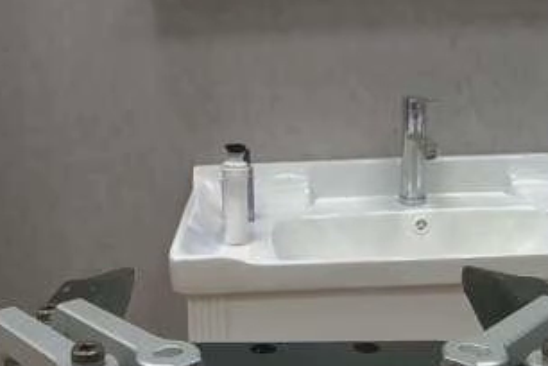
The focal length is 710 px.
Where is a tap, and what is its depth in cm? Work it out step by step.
Pixel: (421, 146)
Endpoints: (416, 205), (421, 98)
Span in the image = √((421 − 416)² + (205 − 98)²) = 107 px
Real span ≈ 19.4 cm
Depth = focal length × real span ÷ span in the image = 710 × 19.4 ÷ 107 = 128.7 cm
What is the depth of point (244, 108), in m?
1.305
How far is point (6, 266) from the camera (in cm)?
133.5
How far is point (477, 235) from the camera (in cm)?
119.9
